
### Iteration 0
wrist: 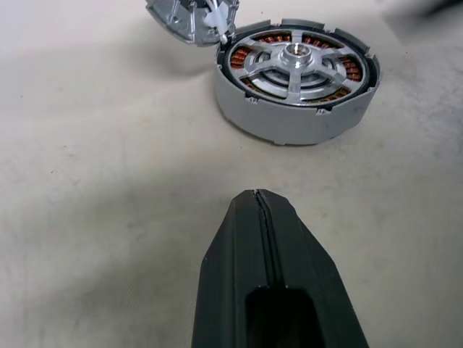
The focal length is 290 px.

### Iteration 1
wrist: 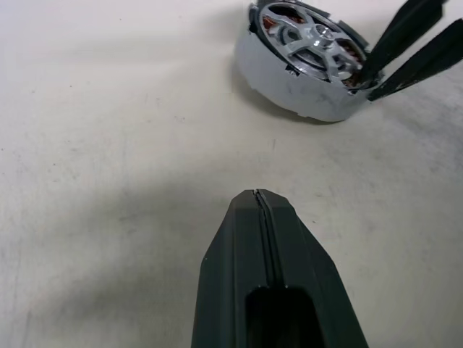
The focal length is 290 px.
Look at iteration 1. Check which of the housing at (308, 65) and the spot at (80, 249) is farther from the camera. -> The housing at (308, 65)
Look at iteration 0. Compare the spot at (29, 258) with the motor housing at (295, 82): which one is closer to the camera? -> The spot at (29, 258)

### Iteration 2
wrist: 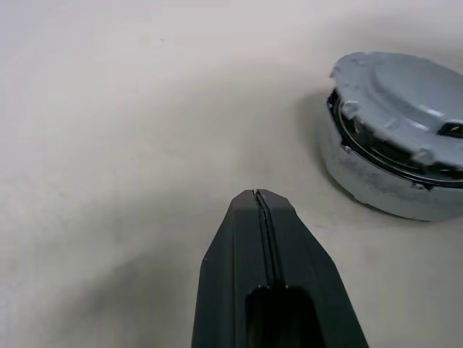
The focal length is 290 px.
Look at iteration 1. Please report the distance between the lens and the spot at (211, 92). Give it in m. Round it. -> 0.16 metres
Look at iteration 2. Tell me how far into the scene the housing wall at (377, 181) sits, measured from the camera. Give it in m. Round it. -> 0.12 metres
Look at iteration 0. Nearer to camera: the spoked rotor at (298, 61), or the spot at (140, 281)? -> The spot at (140, 281)
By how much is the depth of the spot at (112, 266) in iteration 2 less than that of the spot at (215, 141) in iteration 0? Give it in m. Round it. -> 0.03 metres
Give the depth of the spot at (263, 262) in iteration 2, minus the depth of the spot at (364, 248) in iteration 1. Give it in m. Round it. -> -0.05 metres
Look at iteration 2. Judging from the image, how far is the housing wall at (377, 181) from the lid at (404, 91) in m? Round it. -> 0.04 metres
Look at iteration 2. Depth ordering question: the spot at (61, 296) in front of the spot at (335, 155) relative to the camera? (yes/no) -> Yes
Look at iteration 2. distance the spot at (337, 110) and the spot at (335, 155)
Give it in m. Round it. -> 0.02 metres
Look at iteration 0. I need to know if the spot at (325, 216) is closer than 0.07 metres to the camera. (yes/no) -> No
